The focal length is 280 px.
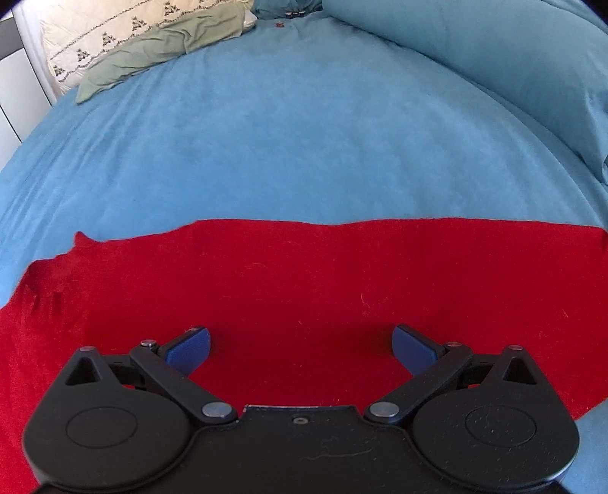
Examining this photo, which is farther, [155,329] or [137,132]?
[137,132]

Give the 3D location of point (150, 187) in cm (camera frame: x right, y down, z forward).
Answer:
(-14.3, -7.2, 22.8)

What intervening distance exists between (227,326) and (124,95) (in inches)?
25.48

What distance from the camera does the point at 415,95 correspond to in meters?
0.27

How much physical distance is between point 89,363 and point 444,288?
0.17 metres

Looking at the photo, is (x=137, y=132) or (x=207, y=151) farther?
(x=137, y=132)

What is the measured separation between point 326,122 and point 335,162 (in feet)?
0.23

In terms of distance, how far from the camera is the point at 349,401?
0.399ft

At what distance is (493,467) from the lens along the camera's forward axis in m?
0.04

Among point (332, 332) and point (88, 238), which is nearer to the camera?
point (332, 332)

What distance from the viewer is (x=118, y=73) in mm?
589

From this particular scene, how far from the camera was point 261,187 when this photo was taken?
20.5cm

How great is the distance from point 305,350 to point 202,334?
0.05m

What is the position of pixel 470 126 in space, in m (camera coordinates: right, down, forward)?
(0.170, -0.141, 0.227)

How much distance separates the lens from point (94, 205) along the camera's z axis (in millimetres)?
231

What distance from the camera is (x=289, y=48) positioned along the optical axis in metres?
0.44

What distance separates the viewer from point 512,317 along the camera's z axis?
12.5cm
